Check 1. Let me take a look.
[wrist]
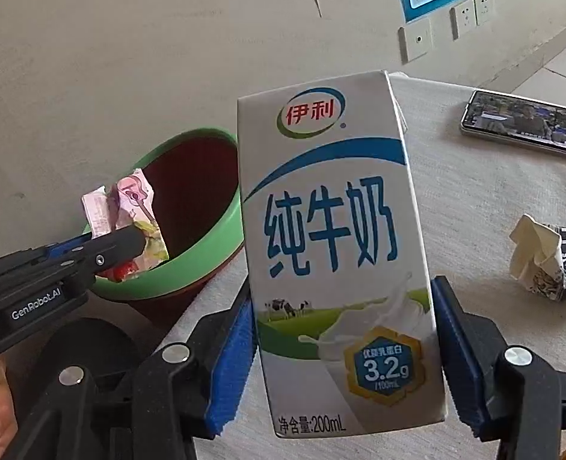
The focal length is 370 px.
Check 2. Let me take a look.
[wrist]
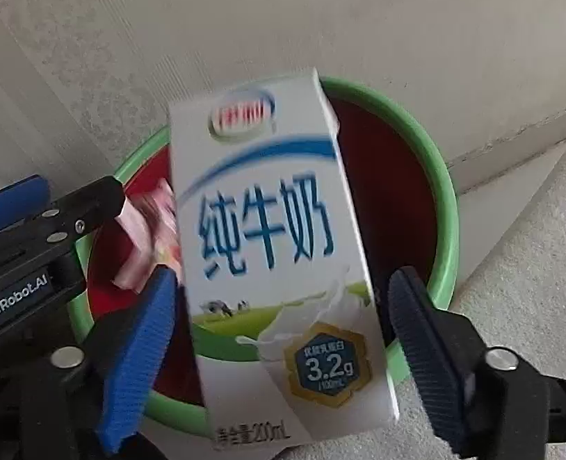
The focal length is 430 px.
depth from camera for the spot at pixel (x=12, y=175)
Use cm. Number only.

41.2

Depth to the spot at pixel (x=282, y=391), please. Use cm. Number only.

11.5

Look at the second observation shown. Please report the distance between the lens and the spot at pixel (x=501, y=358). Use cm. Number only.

7.5

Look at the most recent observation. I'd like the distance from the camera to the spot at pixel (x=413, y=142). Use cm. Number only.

24.5

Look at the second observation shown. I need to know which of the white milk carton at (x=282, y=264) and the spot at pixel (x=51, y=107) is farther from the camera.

spot at pixel (x=51, y=107)

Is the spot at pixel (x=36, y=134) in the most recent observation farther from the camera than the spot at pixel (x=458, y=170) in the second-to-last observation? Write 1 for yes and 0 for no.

1

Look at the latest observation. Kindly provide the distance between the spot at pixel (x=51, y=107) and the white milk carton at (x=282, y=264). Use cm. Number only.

35.4

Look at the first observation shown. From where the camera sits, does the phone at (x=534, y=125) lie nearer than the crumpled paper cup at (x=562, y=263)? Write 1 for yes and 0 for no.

0

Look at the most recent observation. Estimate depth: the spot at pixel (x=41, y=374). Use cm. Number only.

7.0

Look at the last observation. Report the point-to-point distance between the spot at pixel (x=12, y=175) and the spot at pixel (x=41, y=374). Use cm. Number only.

43.8

